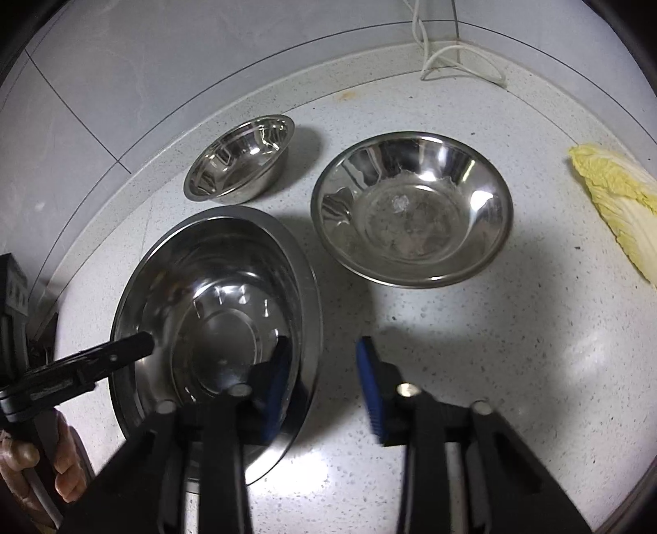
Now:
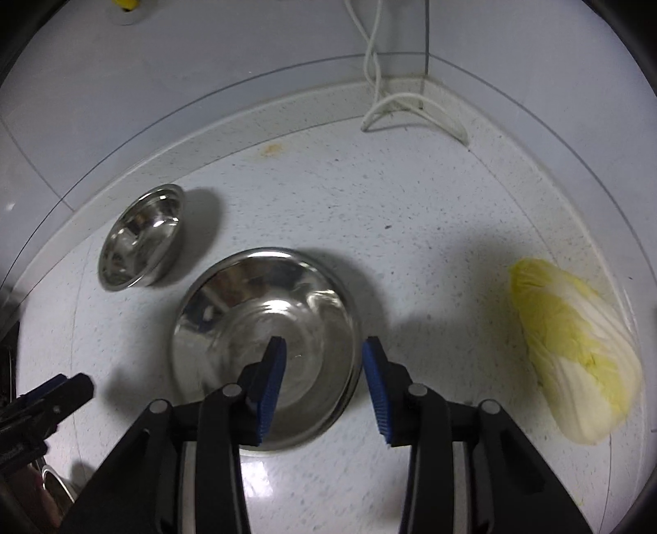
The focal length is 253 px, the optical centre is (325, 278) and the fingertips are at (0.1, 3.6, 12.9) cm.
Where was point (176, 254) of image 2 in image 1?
[281, 170]
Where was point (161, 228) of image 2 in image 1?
[256, 155]
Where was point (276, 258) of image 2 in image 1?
[409, 137]
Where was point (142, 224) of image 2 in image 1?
[233, 154]
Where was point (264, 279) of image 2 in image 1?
[397, 158]
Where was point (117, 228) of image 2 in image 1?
[207, 153]
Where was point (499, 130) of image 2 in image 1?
[527, 71]
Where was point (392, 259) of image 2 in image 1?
[485, 151]
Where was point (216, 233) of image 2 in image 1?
[321, 148]
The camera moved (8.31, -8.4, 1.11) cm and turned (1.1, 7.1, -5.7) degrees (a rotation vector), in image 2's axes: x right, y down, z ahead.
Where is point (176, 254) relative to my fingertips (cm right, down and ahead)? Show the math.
Match in image 1: (281, 170)
Lens distortion: too large to triangulate
Depth ≈ 21.1 cm
Right of the camera ≈ -14.2 cm
Down from the camera ≈ -2.2 cm
From the fingertips = (right, down, depth) - fingertips = (-14.2, -2.2, 21.1) - (0.1, 3.6, 12.9) = (-14.3, -5.8, 8.2) cm
Between the fingers? no
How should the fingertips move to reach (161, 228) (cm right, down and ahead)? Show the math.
Match in image 1: (256, 155)
Lens distortion: too large to triangulate
Depth ≈ 23.0 cm
Right of the camera ≈ -17.9 cm
Down from the camera ≈ -5.4 cm
From the fingertips = (right, down, depth) - fingertips = (-17.9, -5.4, 23.0) - (0.1, 3.6, 12.9) = (-18.0, -9.0, 10.1) cm
Between the fingers? no
